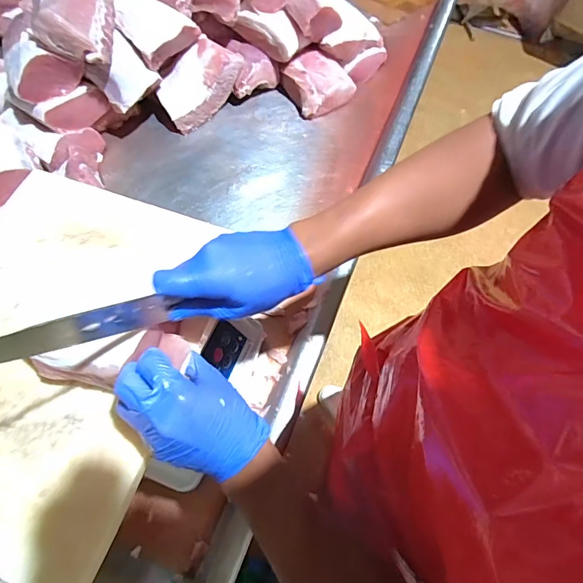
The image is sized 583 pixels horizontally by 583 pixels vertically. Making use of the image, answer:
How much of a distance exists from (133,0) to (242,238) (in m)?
0.637

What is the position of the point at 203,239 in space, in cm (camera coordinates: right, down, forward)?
(-10.3, -6.2, 47.3)

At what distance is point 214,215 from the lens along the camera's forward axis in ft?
2.320

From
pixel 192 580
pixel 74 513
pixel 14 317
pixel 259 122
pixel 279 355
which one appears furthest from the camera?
pixel 259 122

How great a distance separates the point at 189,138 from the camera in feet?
2.559

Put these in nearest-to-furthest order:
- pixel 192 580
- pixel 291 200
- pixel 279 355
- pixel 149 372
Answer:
pixel 149 372 < pixel 192 580 < pixel 279 355 < pixel 291 200

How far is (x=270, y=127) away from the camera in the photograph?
0.805 metres

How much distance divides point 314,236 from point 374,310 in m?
1.242

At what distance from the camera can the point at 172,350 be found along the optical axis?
38.4 centimetres

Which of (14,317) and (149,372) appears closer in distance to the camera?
(149,372)

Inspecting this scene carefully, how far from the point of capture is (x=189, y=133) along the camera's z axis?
785 millimetres

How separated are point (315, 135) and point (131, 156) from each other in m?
0.362

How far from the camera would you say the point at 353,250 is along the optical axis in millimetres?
367

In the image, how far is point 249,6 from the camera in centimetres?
75.0

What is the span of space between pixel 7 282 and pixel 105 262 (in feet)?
0.376

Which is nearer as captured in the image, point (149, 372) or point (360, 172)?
point (149, 372)

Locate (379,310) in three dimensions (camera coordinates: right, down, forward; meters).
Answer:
(0.336, 0.070, 1.562)

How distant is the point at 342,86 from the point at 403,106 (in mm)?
130

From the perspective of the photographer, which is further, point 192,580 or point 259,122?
point 259,122

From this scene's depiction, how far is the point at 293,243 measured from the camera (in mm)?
364

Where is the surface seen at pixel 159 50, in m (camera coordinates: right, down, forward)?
(-0.236, -0.433, 0.701)

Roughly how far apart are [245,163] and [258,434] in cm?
54.4

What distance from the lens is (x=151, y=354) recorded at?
341 millimetres
